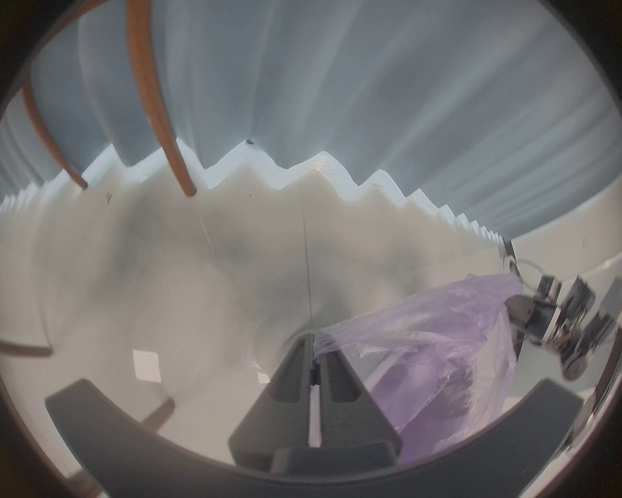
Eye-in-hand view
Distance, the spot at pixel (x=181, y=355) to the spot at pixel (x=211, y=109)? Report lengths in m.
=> 0.414 m
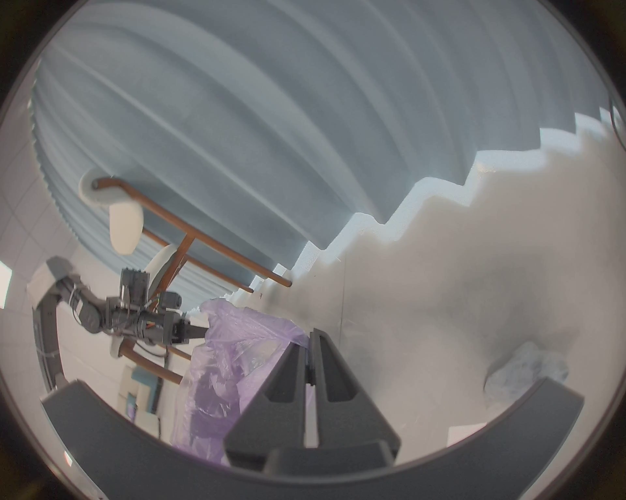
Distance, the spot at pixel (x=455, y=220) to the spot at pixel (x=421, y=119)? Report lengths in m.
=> 0.213 m
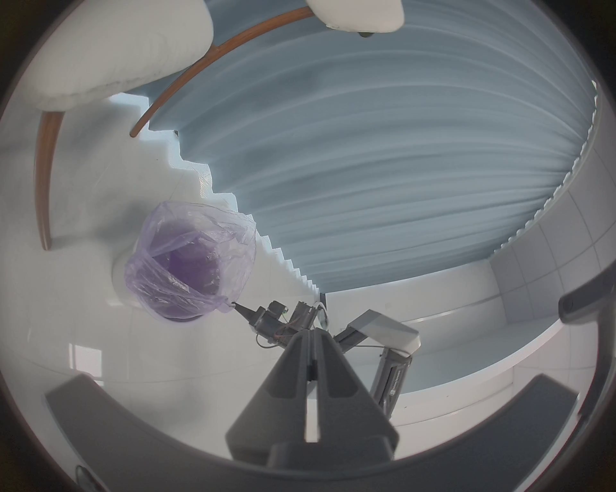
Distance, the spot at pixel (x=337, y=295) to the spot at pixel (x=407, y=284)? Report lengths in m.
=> 0.975 m
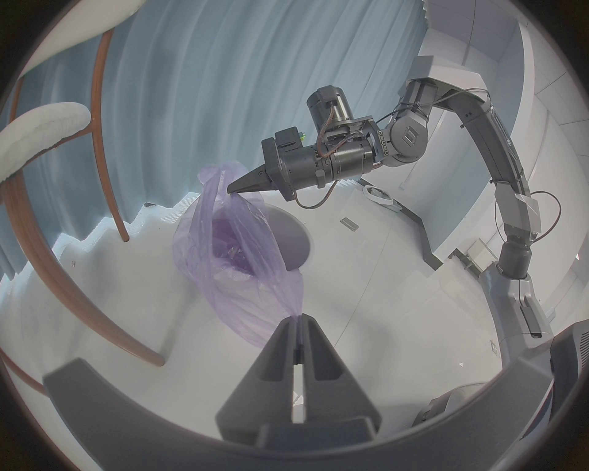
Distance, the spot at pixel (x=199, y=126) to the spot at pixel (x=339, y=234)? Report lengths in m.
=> 0.836 m
